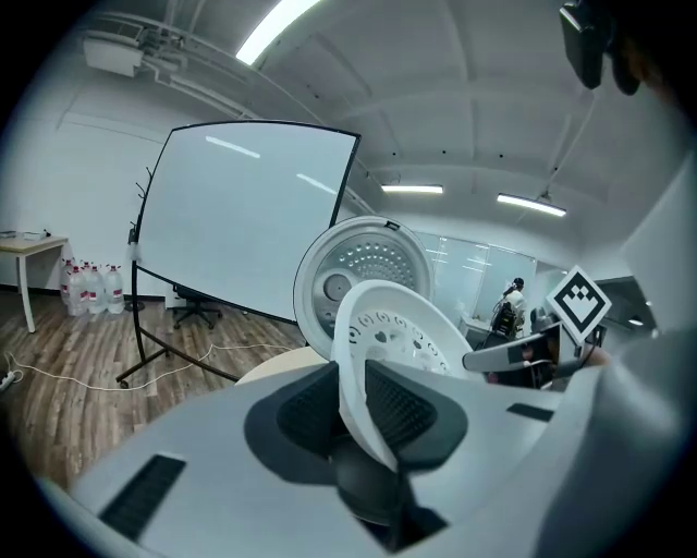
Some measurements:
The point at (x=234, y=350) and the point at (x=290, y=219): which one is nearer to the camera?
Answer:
point at (x=290, y=219)
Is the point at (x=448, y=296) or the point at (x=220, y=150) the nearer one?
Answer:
point at (x=220, y=150)
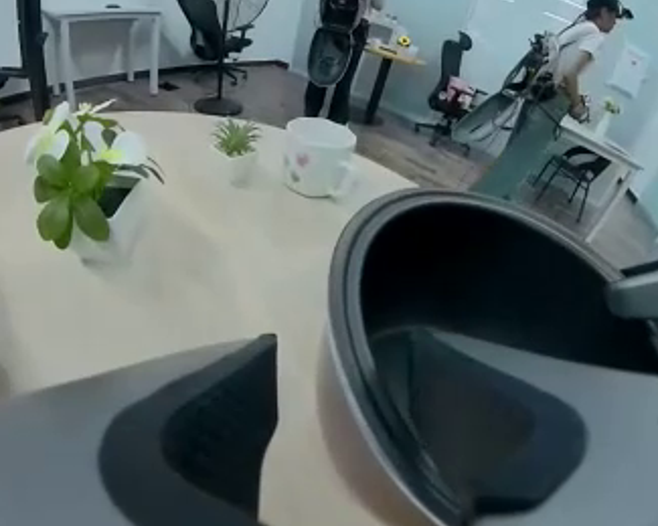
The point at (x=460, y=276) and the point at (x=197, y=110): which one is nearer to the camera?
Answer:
point at (x=460, y=276)
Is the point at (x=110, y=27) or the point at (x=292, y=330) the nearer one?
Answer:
point at (x=292, y=330)
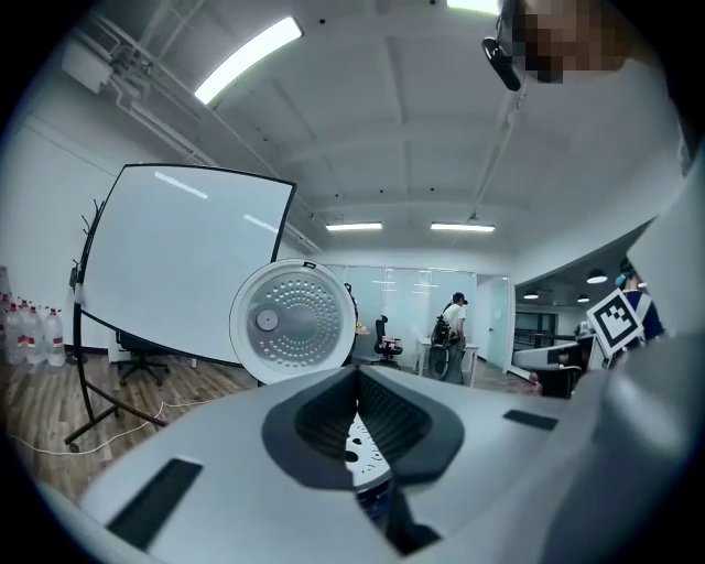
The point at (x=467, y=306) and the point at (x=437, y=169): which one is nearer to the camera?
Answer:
point at (x=437, y=169)
